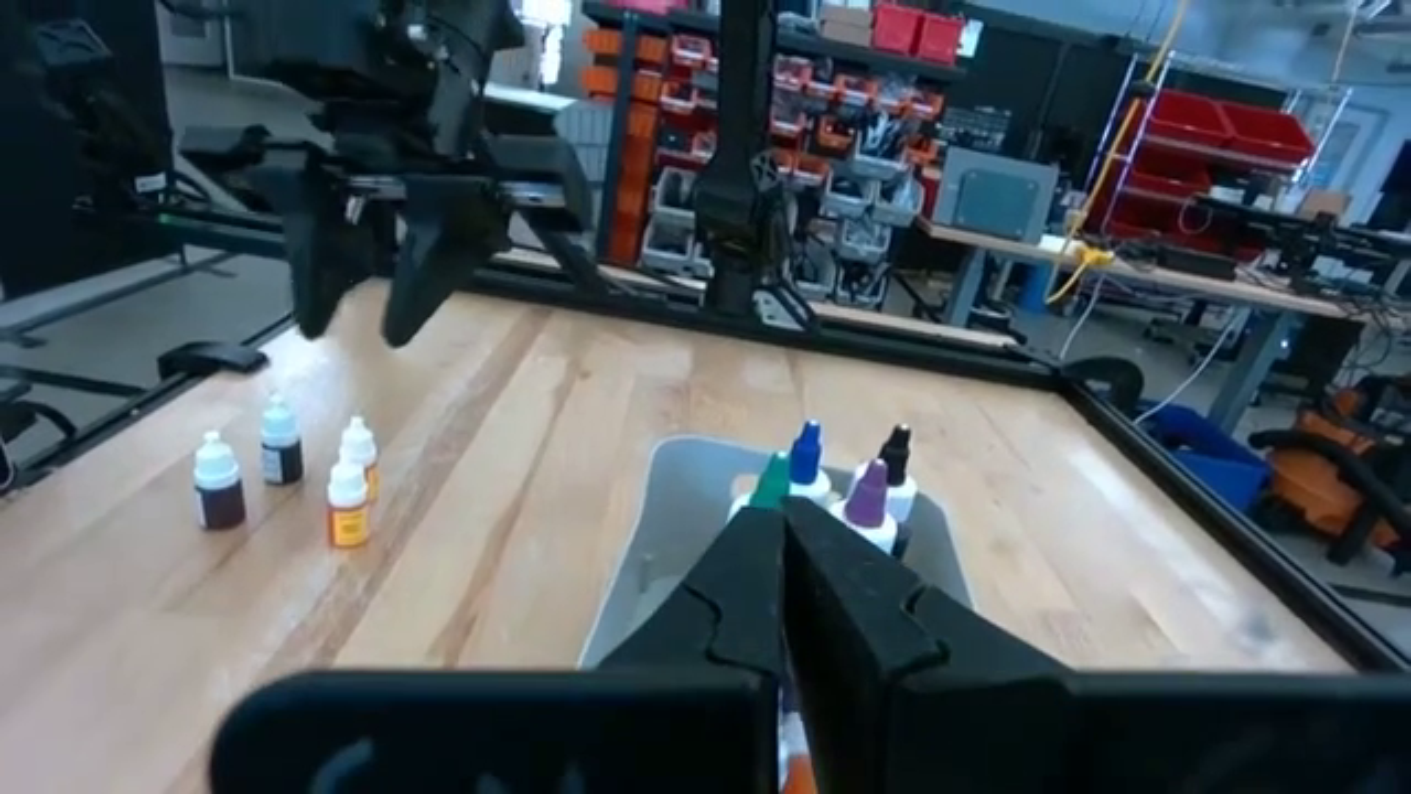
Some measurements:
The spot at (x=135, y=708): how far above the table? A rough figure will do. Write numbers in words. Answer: zero millimetres
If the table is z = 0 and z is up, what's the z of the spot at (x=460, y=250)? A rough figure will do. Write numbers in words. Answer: one hundred forty-six millimetres
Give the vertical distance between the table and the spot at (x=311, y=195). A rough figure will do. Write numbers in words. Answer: one hundred sixty millimetres
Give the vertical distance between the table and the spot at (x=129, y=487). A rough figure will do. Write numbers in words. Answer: zero millimetres
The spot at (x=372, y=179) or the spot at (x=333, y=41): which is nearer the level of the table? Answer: the spot at (x=372, y=179)
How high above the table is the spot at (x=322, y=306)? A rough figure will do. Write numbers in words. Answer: one hundred sixteen millimetres
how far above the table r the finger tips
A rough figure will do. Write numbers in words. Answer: one hundred eighty-three millimetres
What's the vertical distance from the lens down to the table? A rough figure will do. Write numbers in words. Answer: two hundred forty-four millimetres
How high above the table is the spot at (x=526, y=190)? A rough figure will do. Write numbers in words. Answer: one hundred seventy-nine millimetres
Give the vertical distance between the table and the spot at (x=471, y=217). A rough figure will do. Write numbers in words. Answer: one hundred sixty-three millimetres
